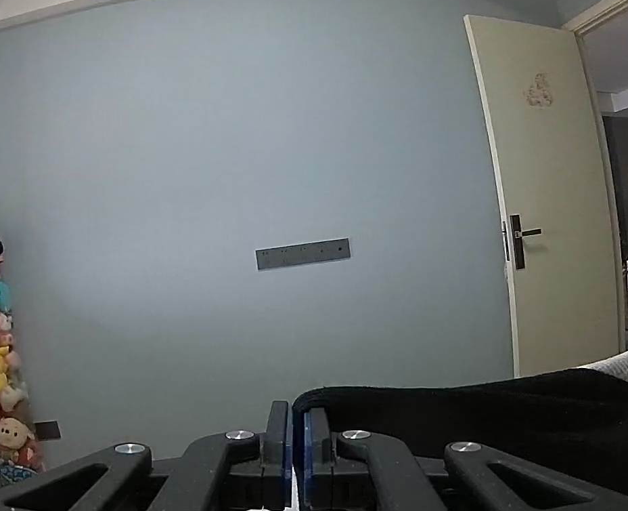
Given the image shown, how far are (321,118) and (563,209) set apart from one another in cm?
131.5

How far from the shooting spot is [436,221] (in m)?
2.274

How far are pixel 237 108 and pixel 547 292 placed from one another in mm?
1706

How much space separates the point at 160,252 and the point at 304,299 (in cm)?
64.3

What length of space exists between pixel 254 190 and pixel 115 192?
1.971 feet

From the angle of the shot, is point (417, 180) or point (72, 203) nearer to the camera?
point (72, 203)

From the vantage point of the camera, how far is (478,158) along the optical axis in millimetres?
2331

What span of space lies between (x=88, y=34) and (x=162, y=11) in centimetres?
35.9

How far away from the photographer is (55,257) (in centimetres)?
199.1

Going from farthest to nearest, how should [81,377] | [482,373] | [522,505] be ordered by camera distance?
1. [482,373]
2. [81,377]
3. [522,505]

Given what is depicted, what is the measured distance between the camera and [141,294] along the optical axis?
2.052 meters

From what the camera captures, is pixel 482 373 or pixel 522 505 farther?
pixel 482 373

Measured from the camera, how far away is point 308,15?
221.3 cm

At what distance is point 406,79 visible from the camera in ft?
7.496

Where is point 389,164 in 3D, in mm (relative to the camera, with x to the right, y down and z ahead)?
(339, -411, 2252)

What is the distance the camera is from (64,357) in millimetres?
1988

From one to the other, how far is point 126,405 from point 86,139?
1.175 metres

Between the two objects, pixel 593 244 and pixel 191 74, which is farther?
pixel 593 244

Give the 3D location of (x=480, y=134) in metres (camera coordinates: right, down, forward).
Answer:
(0.806, -0.595, 2.339)

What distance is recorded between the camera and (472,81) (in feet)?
7.698

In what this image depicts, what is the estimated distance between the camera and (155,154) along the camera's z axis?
208.1 cm

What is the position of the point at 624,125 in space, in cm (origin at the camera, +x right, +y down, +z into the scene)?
(244.9, -106.7, 338.2)

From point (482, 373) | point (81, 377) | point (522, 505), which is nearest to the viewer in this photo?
point (522, 505)
